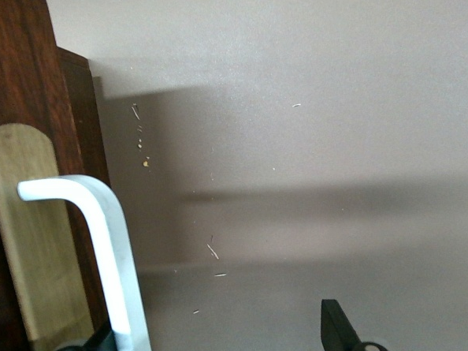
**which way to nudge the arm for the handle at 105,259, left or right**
Left

